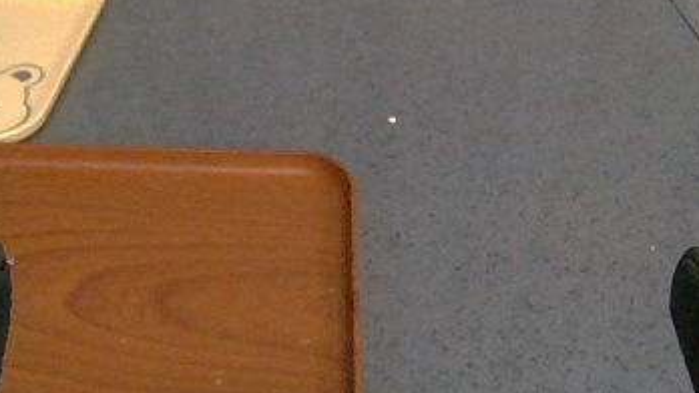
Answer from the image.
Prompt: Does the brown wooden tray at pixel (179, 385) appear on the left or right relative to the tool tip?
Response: Left.

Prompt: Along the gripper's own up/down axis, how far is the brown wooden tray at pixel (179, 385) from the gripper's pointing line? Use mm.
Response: 231 millimetres down.

